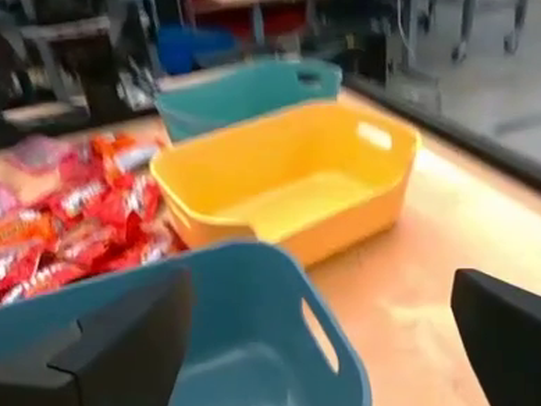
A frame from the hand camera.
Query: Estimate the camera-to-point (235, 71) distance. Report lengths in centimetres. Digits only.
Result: 58.7
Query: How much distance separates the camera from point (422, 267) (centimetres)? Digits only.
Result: 35.1
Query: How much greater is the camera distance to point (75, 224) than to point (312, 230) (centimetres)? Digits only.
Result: 12.6
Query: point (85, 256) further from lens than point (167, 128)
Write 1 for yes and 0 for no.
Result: 0
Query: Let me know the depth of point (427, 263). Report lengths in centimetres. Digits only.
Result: 35.5
